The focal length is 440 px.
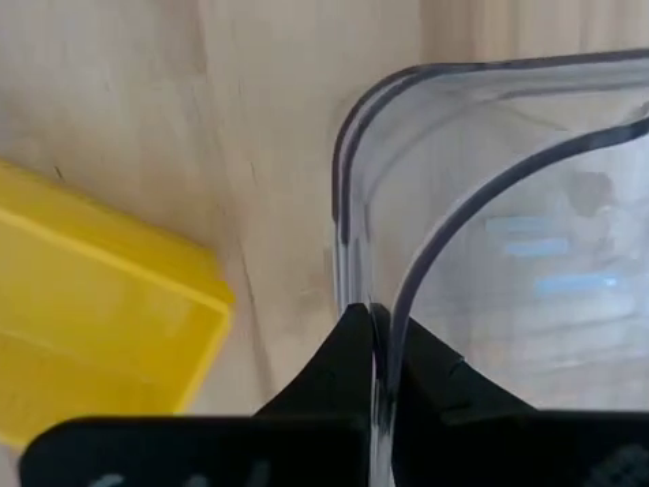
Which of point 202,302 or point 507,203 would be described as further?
point 507,203

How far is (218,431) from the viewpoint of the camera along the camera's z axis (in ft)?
0.11

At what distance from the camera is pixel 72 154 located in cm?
23.5

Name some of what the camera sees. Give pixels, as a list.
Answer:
- top clear basket [541, 202]

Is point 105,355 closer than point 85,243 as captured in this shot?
No

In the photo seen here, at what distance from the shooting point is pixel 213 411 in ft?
1.00

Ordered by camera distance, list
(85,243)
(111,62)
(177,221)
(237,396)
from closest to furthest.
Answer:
(85,243)
(111,62)
(177,221)
(237,396)

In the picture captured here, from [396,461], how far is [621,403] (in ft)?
1.08

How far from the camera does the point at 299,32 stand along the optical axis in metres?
0.22

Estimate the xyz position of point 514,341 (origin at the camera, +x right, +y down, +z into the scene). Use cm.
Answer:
(12.9, 6.7, 29.5)

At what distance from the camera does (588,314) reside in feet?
0.96

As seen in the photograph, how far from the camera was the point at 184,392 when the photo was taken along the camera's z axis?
0.23m

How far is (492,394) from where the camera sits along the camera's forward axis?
0.06 m

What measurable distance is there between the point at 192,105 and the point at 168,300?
11.3 centimetres

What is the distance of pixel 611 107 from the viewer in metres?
0.25

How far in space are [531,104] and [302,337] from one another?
20.1 centimetres

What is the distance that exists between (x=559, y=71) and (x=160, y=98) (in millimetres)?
217

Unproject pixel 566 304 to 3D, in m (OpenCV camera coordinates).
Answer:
(0.161, 0.041, 0.289)
